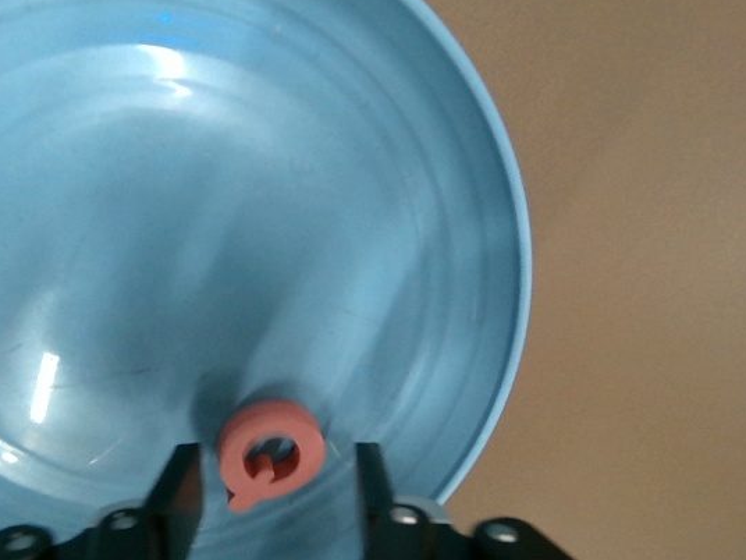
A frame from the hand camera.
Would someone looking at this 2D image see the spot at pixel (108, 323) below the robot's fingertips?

no

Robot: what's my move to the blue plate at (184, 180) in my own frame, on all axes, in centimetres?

left 2.2 cm; up 8.6 cm; back 1.5 cm

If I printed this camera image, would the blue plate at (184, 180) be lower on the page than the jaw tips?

no

